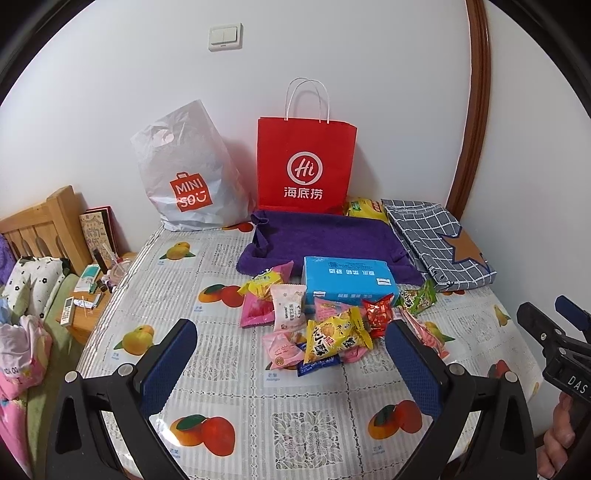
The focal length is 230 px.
### Camera-to-surface at (138, 357) range? [millimetres]
258

### Is the surface at (311, 106) more than 400 millimeters from where the picture was taken?
Yes.

### How much deeper does the surface at (235, 160) sit in the image than the surface at (457, 303)? [millimetres]
206

### Which one is more in the foreground, the surface at (208, 103) or the surface at (219, 433)?
surface at (219, 433)

### Tell me the distance from the viewpoint to the surface at (449, 101). [millimetres]
468

